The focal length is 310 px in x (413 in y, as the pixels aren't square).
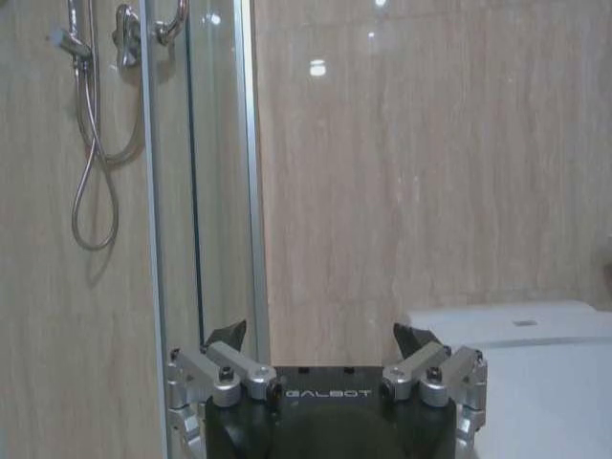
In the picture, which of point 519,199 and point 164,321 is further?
point 519,199

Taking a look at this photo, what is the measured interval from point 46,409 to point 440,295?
3.909ft

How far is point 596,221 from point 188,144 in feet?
3.357

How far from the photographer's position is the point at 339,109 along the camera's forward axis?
90.6cm

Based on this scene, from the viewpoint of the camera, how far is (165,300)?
0.456m

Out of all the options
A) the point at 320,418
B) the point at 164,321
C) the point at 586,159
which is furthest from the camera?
the point at 586,159

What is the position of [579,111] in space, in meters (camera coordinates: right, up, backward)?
(0.745, 0.247, -0.844)

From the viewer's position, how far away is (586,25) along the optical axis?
852 mm

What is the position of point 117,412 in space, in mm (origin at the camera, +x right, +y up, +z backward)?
(-573, -409, -944)

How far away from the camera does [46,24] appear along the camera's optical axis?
3.293ft

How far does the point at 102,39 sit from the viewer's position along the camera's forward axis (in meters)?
0.977

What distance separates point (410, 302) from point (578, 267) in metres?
0.450

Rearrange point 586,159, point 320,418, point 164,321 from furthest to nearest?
point 586,159 → point 164,321 → point 320,418

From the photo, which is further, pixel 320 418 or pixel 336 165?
pixel 336 165

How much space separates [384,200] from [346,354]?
0.341 m

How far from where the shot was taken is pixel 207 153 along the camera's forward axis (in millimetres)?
594

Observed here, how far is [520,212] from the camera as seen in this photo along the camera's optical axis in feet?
2.804

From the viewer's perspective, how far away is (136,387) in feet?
3.095

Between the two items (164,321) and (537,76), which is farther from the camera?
(537,76)

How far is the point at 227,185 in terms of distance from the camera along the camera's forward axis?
0.756m

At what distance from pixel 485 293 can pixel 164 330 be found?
2.638ft

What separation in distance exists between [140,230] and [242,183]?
1.186 ft

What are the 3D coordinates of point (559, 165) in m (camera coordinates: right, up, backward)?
(0.691, 0.136, -0.845)
